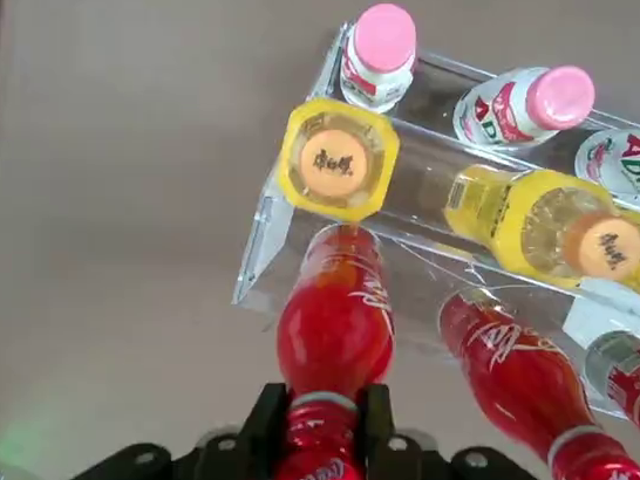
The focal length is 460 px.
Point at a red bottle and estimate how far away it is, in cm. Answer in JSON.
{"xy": [525, 383], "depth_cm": 20.7}
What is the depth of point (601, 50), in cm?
46.9
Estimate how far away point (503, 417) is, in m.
0.214
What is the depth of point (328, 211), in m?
0.245
